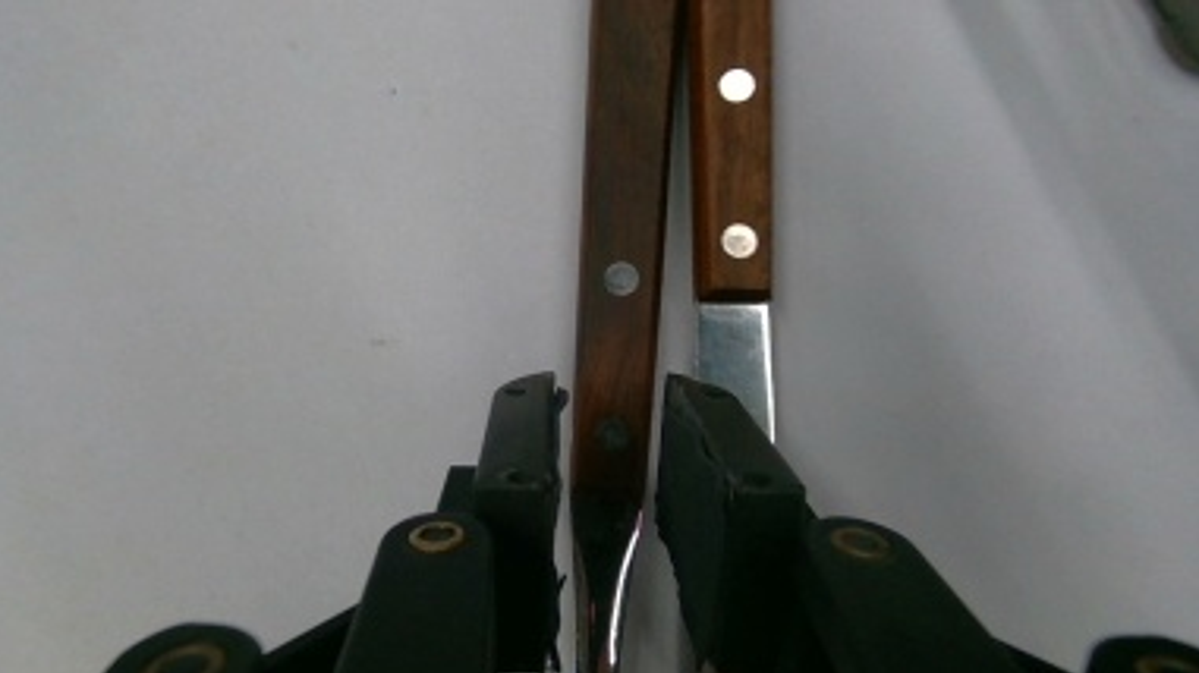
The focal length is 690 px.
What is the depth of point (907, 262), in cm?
12.2
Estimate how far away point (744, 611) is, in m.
0.073
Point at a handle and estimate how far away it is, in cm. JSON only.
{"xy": [715, 146], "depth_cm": 11.6}
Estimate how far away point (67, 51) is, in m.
0.131
